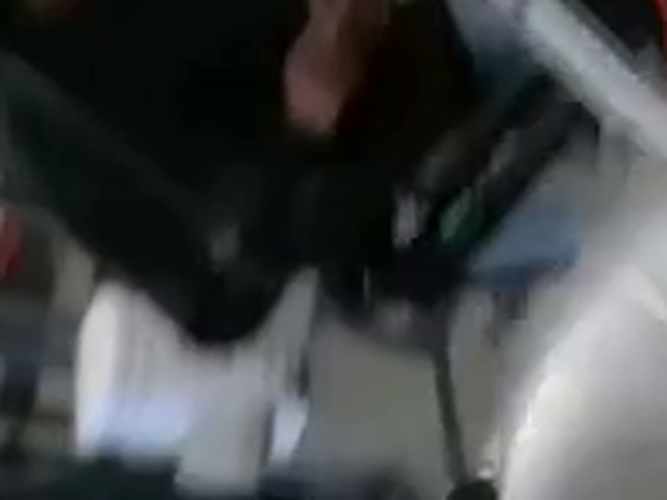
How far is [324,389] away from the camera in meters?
3.078

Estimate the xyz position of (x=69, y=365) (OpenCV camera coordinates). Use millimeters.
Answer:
(-824, 370, 3543)

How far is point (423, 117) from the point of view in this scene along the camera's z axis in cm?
74.2

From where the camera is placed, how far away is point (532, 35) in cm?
57.2

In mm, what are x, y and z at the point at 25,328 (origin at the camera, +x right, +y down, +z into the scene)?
(-949, 249, 3511)

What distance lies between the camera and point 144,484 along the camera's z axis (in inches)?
58.94

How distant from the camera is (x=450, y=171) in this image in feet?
2.489

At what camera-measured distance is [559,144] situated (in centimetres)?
67.0

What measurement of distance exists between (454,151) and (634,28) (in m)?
0.193

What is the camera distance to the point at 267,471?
4.116ft

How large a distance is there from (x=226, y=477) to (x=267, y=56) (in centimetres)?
67.7

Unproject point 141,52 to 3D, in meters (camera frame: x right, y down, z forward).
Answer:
(-0.120, -0.124, 0.727)

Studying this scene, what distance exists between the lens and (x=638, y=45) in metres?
0.585

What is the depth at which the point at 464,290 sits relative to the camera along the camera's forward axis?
2.514 feet
